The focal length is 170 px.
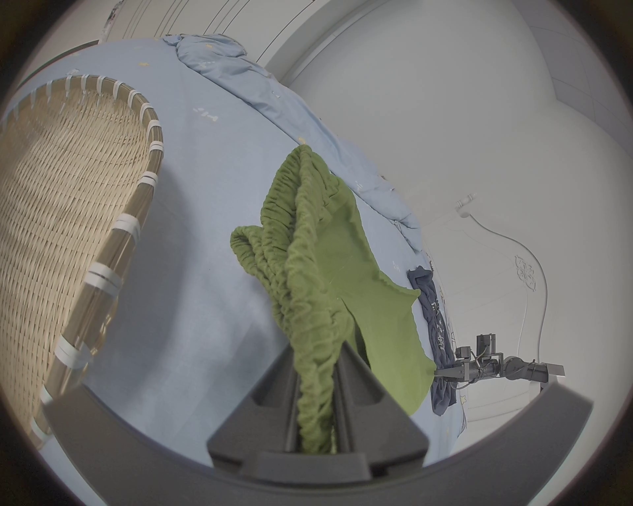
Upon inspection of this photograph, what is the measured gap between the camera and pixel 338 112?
1138 mm

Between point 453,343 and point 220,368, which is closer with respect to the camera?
point 220,368

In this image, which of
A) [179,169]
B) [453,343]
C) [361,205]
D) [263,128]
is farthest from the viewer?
[453,343]

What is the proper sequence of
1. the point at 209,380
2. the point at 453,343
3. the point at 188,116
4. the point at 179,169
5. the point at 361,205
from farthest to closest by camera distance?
the point at 453,343 → the point at 361,205 → the point at 188,116 → the point at 179,169 → the point at 209,380

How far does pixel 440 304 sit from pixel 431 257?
16.06 inches

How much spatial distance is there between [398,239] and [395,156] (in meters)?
1.110

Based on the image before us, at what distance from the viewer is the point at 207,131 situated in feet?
0.680

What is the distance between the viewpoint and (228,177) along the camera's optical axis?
204 millimetres

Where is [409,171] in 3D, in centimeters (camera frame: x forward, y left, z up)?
(143.5, -90.9, 79.8)

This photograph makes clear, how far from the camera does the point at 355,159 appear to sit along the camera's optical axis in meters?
0.583

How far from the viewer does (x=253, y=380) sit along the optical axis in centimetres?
12.1

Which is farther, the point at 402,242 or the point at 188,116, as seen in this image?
the point at 402,242

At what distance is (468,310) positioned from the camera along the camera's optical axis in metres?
0.745

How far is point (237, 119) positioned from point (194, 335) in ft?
1.284

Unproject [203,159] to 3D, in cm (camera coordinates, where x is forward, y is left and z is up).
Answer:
(18.4, 15.0, 12.4)

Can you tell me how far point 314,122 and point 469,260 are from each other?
1.161 m

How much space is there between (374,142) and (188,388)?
1.724m

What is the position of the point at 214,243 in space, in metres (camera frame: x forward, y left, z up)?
(0.155, 0.102, 0.010)

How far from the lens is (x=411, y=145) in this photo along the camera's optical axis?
1.239m

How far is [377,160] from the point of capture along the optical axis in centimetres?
141.5

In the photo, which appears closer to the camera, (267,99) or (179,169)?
(179,169)

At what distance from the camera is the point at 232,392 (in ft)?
0.345

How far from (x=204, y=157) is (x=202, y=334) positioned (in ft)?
0.709
